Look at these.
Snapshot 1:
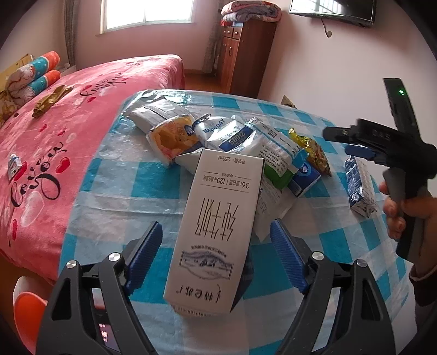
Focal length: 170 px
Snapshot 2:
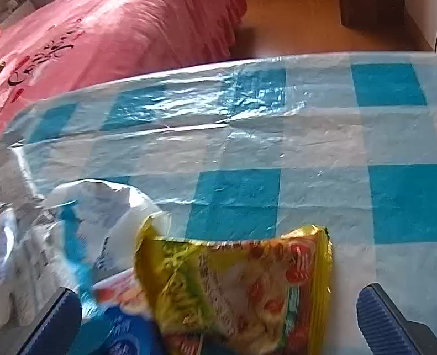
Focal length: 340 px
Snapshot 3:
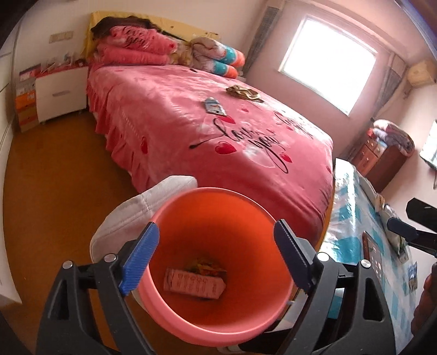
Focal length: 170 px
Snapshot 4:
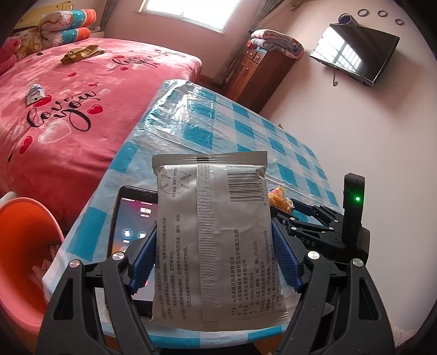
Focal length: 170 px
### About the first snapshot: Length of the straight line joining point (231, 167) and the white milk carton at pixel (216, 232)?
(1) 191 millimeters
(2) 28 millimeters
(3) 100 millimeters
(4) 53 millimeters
(4) 53 millimeters

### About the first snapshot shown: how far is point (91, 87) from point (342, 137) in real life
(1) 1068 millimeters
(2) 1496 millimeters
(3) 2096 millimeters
(1) 1068 millimeters

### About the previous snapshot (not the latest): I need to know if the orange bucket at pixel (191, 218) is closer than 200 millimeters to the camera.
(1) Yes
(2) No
(2) No

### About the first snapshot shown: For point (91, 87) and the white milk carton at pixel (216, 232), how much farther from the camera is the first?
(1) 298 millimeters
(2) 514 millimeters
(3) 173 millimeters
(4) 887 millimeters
(2) 514 millimeters

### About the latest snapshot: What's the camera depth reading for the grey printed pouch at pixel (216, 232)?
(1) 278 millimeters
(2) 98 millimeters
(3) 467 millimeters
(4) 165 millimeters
(2) 98 millimeters

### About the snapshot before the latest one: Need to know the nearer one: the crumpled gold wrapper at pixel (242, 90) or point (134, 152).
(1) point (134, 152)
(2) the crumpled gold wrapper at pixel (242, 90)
(1) point (134, 152)

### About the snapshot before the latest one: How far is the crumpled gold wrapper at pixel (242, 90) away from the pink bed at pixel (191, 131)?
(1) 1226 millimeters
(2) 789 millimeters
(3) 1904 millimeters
(2) 789 millimeters

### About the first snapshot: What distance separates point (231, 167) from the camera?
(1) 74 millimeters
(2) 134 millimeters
(2) 134 millimeters

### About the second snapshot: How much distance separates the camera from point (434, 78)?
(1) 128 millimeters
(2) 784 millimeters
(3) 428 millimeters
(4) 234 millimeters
(4) 234 millimeters

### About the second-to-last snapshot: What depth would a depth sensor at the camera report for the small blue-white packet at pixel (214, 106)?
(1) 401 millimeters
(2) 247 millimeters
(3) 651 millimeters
(3) 651 millimeters

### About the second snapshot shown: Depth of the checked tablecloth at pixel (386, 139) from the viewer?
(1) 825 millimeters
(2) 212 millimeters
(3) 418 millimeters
(2) 212 millimeters

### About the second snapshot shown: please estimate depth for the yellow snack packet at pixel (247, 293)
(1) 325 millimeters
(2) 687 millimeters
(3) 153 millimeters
(3) 153 millimeters

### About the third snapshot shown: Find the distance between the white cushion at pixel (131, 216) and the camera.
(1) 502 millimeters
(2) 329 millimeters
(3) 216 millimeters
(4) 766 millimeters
(3) 216 millimeters

